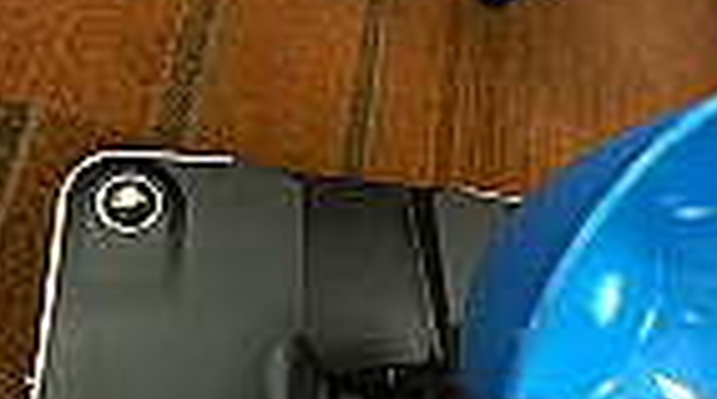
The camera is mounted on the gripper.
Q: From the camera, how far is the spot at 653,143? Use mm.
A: 108
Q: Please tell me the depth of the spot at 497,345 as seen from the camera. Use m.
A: 0.128
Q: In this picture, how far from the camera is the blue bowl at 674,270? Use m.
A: 0.169
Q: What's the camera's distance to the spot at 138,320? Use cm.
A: 42.3
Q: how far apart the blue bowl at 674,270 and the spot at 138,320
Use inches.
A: 16.3
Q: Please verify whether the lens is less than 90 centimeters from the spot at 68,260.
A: yep
